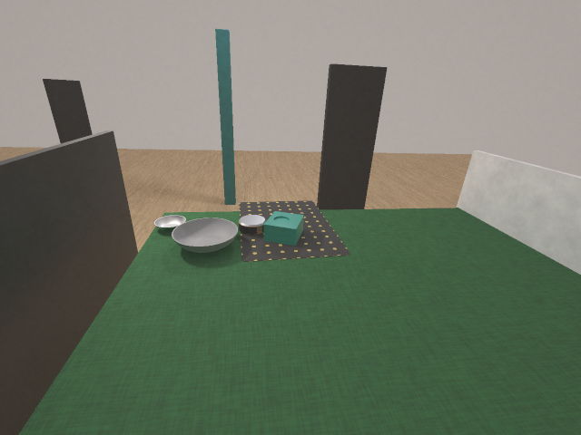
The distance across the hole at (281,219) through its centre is 5 centimeters.
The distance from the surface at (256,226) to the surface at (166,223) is 29 centimeters.
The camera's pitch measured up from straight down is 66°.
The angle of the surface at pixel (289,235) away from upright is 0°.
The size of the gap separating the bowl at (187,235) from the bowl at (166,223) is 4 centimeters.
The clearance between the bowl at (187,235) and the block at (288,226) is 7 centimeters.
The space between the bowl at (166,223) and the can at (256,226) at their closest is 16 centimeters.
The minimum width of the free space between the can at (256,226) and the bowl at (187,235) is 3 centimeters.
